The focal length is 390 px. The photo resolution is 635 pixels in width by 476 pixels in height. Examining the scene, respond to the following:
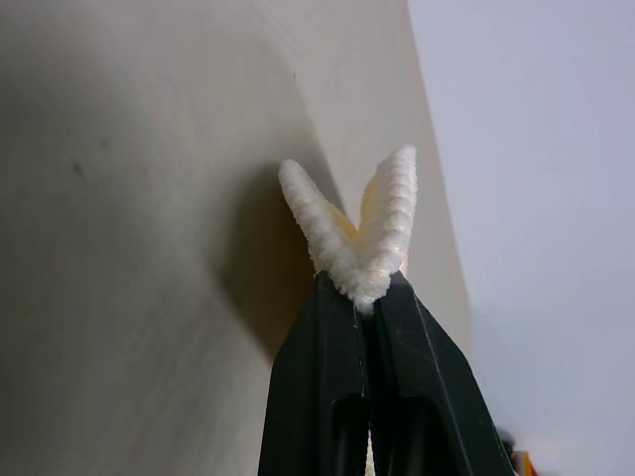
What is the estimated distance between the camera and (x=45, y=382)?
67mm

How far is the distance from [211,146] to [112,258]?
4.5 cm

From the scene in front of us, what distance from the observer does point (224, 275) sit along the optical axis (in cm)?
10.7

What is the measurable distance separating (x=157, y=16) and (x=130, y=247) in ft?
0.196

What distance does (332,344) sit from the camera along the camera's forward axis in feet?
0.209

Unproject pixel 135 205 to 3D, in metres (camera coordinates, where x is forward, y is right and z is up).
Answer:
(0.085, -0.040, 0.007)

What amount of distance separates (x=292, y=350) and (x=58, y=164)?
55mm

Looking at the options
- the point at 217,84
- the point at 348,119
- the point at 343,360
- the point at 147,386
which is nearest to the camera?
the point at 343,360

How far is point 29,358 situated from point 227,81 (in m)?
0.092

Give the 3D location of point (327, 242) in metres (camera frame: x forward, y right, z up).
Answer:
(0.093, 0.002, -0.001)

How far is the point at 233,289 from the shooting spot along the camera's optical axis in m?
0.110

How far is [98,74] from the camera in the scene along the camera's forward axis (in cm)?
8.0

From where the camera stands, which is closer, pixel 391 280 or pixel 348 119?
pixel 391 280

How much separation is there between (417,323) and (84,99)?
3.06 inches

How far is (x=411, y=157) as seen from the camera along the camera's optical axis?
0.126 metres

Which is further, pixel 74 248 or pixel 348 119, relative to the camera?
pixel 348 119

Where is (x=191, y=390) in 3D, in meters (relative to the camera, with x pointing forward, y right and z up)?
(0.092, -0.030, -0.036)

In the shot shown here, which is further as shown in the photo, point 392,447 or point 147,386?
point 147,386

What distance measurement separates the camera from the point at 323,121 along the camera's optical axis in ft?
0.648

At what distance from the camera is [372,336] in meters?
0.070

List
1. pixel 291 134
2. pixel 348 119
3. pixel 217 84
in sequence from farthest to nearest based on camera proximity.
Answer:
1. pixel 348 119
2. pixel 291 134
3. pixel 217 84

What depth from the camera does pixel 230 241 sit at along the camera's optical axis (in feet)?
0.367
